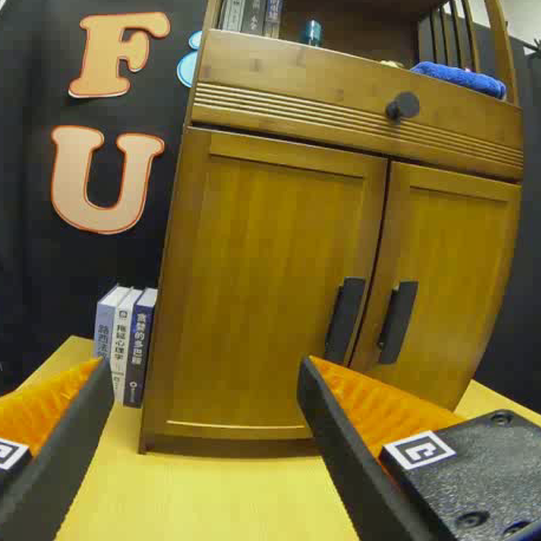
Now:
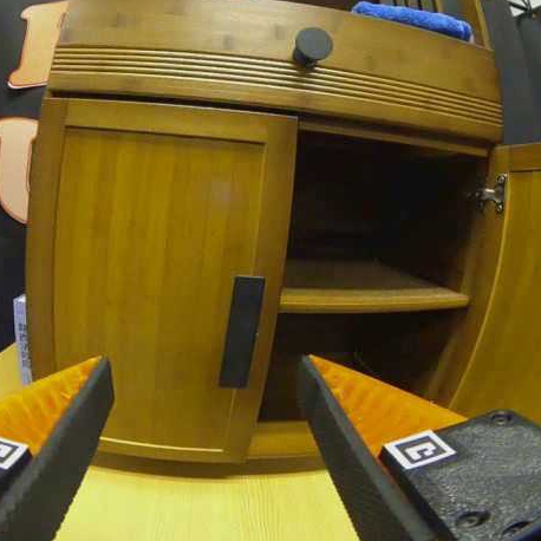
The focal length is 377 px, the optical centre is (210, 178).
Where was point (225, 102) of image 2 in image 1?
[337, 144]
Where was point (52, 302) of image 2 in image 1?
[185, 302]
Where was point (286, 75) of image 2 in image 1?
[381, 125]
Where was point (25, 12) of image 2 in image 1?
[84, 21]
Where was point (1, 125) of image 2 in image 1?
[60, 132]
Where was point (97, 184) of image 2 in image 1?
[235, 205]
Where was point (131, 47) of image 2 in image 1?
[265, 91]
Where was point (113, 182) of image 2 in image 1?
[249, 204]
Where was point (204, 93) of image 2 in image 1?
[322, 136]
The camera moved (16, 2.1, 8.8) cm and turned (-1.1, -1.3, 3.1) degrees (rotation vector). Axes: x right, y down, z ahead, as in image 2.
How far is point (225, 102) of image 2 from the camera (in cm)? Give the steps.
Match in image 1: (337, 144)
Lens distortion: too large to triangulate
Estimated depth ≈ 38.5 cm
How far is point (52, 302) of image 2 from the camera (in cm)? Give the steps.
Match in image 1: (185, 302)
Lens distortion: too large to triangulate
Estimated depth ≈ 36.8 cm
